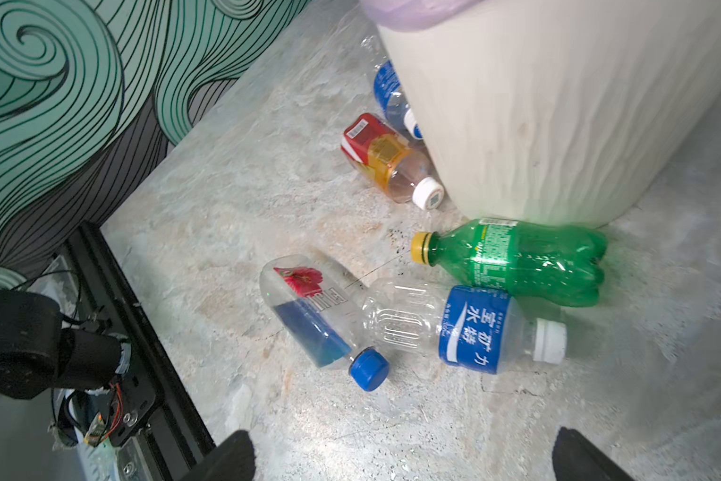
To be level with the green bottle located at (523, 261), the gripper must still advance 16 centimeters.
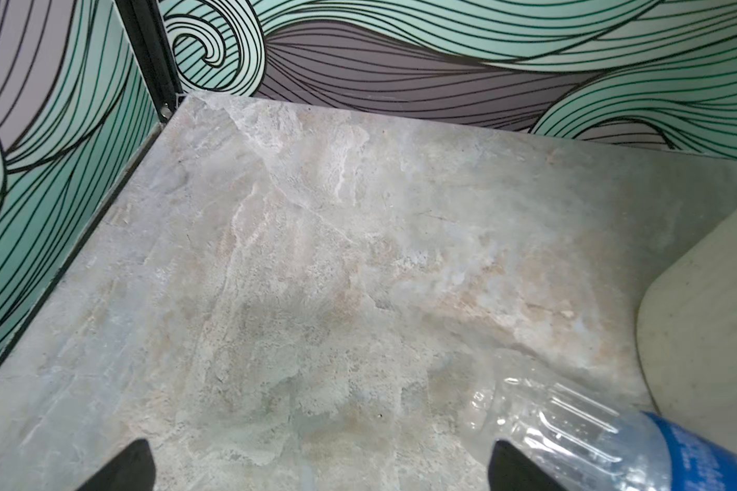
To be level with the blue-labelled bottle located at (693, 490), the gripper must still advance 3 centimeters.
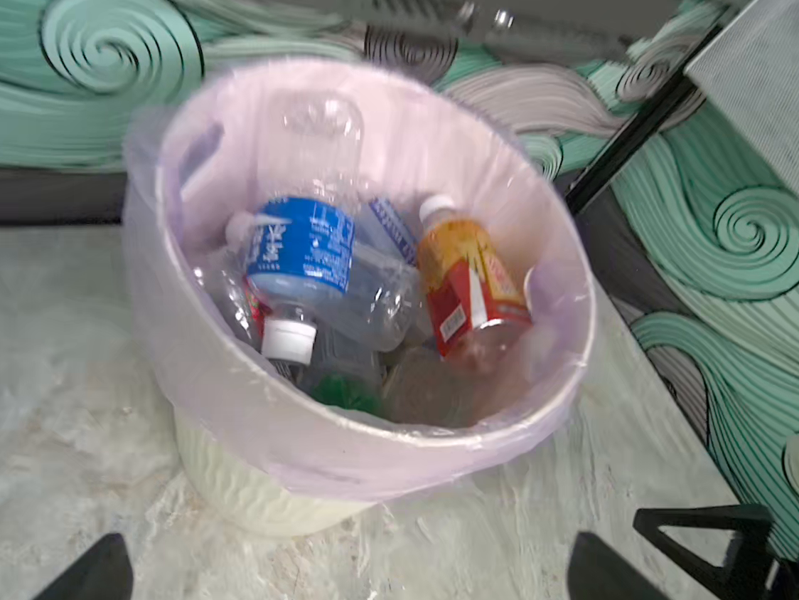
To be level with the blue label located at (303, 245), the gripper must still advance 21 centimeters.
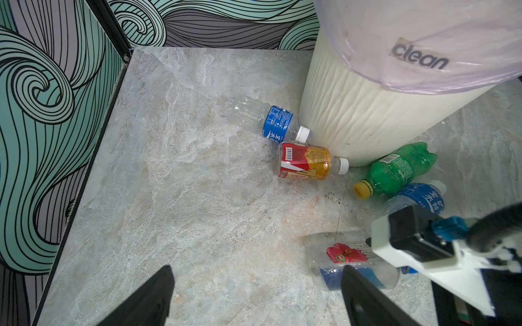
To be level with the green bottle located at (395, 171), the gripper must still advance 22 centimeters.
